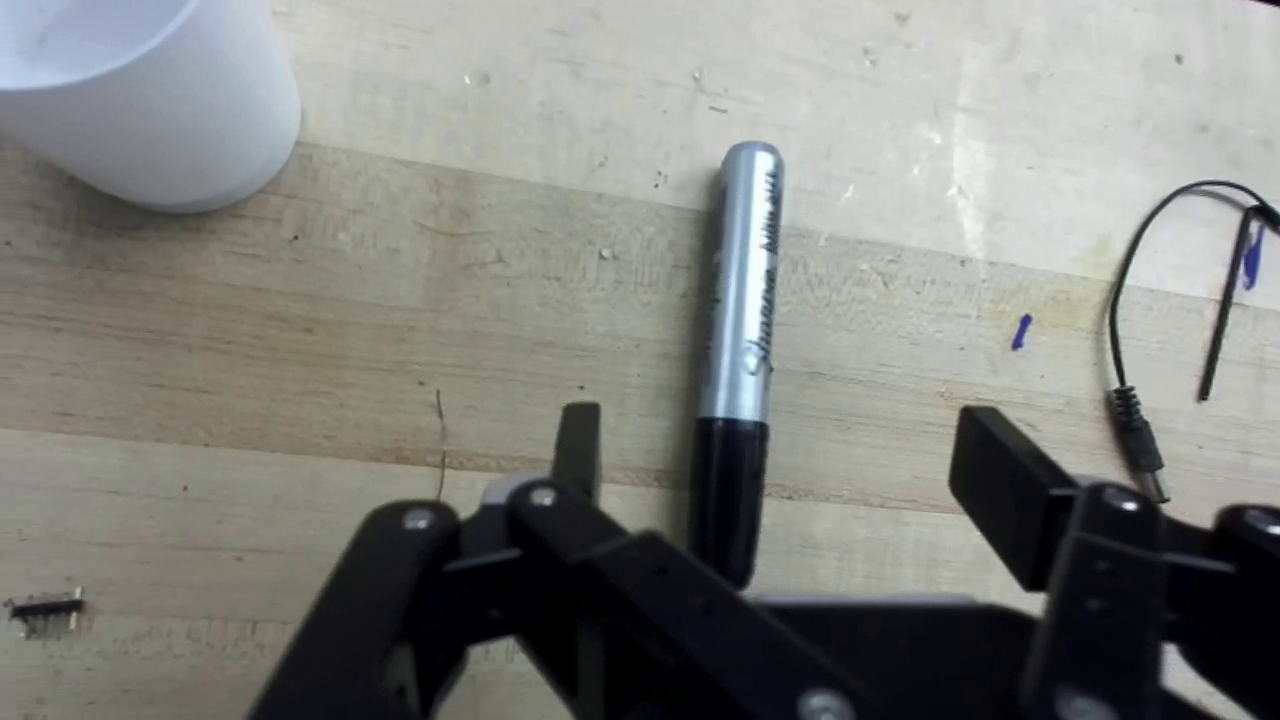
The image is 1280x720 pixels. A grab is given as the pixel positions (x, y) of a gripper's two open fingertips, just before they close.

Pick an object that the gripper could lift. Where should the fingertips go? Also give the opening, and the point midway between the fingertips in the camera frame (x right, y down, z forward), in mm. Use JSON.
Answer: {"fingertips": [[670, 337], [794, 354]], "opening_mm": 43, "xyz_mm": [29, -5, 238]}

